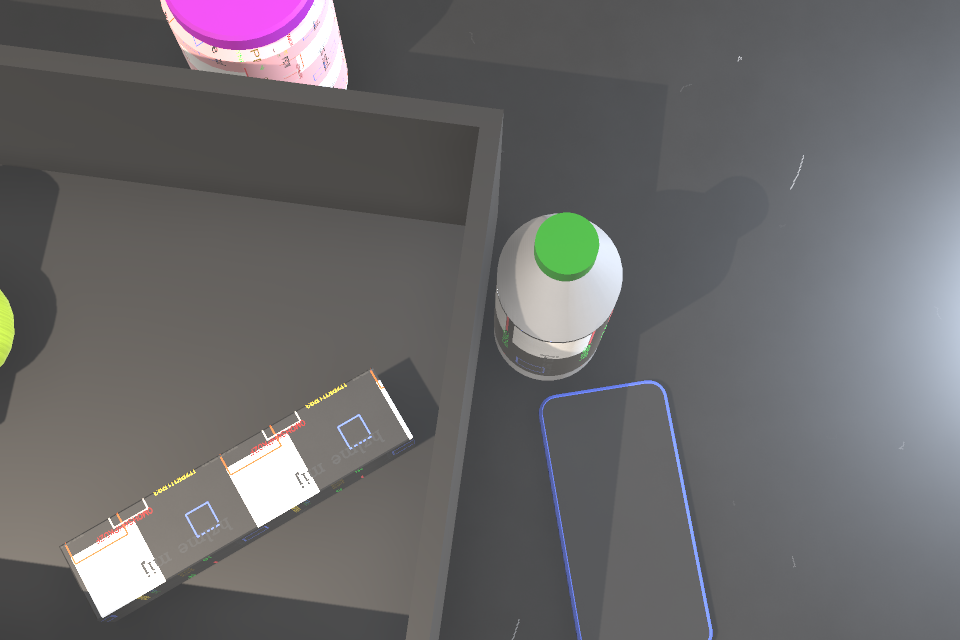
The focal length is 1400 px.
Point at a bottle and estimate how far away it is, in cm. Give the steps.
Location: (555, 295)
Opposite edges: (497, 273), (609, 318)
Size in the image = √((609 − 497)² + (318 − 273)²) = 121 px
True size ≈ 6.0 cm
Depth = focal length × true size / size in the image = 1400 × 6.0 / 121 = 69.4 cm
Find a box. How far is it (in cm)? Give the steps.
Location: (237, 497)
Opposite edges: (81, 587), (395, 407)
Size in the image = √((395 − 81)² + (587 − 407)²) = 362 px
True size ≈ 19.3 cm
Depth = focal length × true size / size in the image = 1400 × 19.3 / 362 = 74.6 cm
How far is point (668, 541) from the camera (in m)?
0.792
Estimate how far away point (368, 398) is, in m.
0.776
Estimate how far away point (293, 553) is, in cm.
79.5
